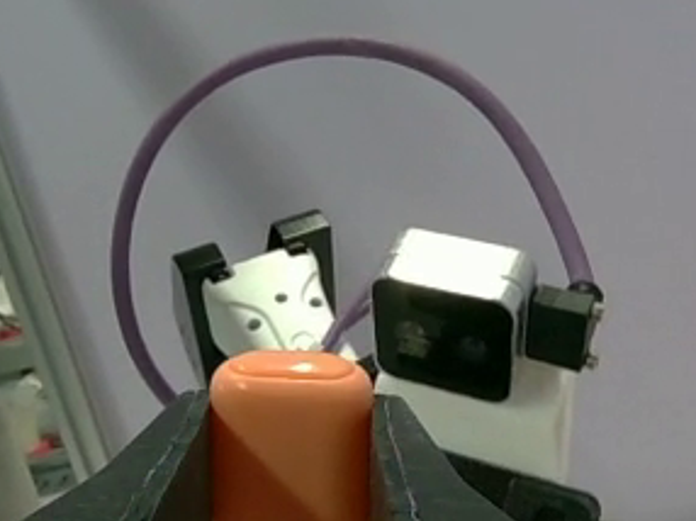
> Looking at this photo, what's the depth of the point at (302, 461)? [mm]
133mm.
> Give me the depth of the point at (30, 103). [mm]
817mm.
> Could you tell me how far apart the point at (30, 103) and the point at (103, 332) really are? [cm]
20.9cm.
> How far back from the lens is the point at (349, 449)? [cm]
13.3cm.
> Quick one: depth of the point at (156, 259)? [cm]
82.6cm.
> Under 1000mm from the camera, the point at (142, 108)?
Yes.
